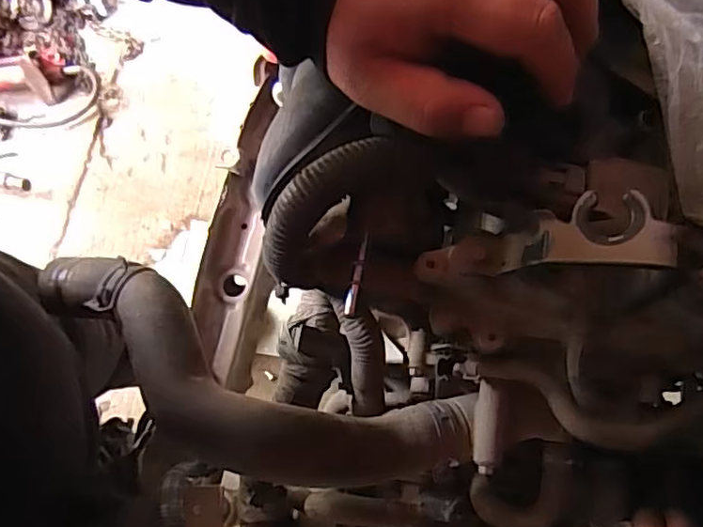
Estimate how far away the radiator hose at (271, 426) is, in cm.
37.7
